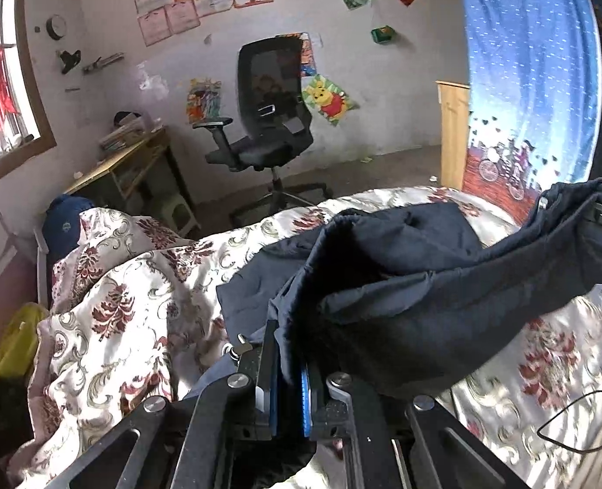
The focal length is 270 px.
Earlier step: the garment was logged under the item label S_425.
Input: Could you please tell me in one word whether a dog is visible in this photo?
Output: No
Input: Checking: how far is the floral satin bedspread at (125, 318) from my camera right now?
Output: 46.1 centimeters
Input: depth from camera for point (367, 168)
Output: 204.7 centimeters
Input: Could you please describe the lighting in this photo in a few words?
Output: Daylight, bright near the window
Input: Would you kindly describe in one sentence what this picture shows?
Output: A gripper is holding a dark piece of fabric over a bed with a patterned cover, in a room with a black office chair, a desk and a blue curtain.
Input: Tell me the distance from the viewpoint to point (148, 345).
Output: 36.1 centimeters
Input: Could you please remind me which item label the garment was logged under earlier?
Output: S_425
